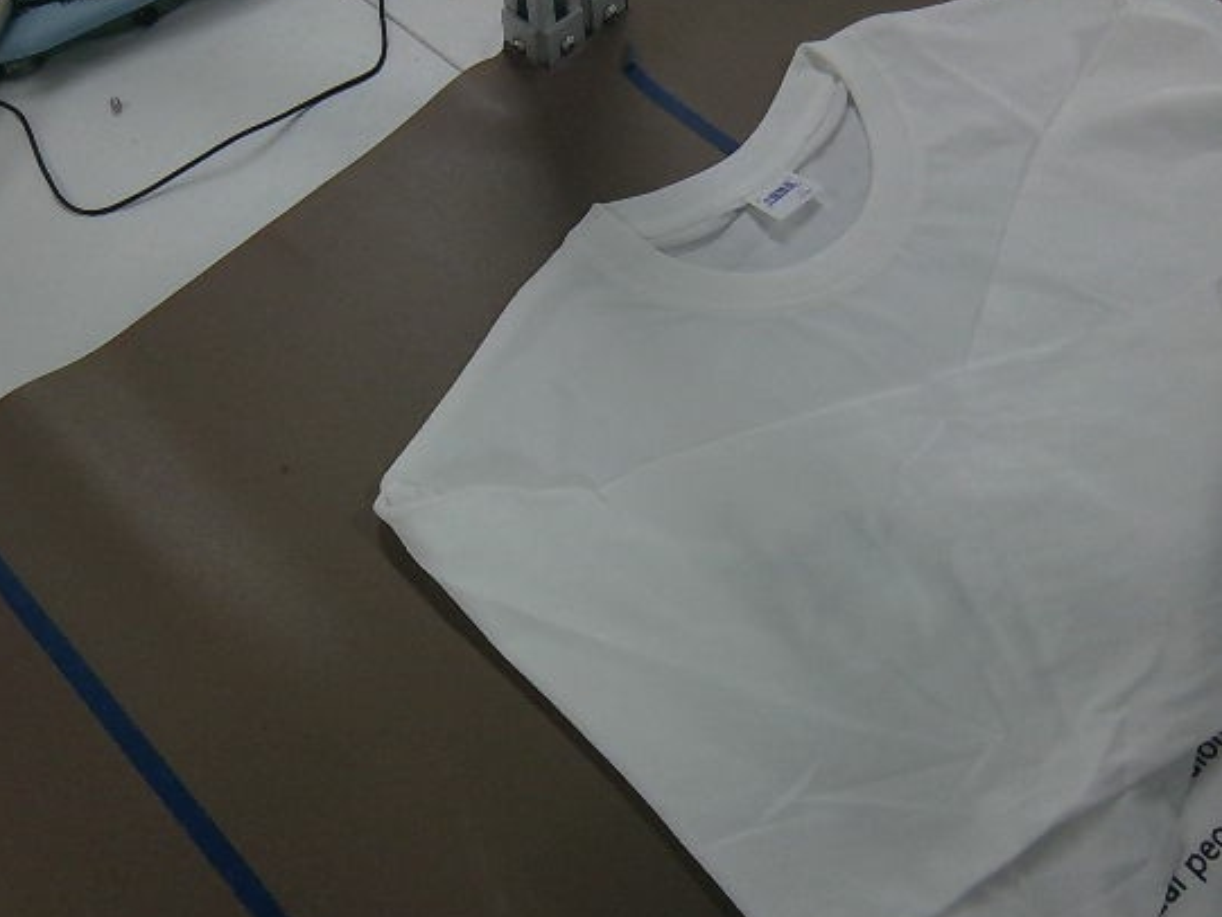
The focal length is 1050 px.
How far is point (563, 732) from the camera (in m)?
0.417
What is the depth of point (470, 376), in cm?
48.7
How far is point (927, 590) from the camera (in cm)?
42.9
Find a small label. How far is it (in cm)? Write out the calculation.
Pixel: (778, 199)
Edges: (761, 211), (807, 181)
Apparent size = sqrt((807 - 761)**2 + (211 - 181)**2) = 55 px
Physical size ~ 2.9 cm
Depth = focal length * physical size / apparent size = 1050 * 2.9 / 55 = 55.4 cm
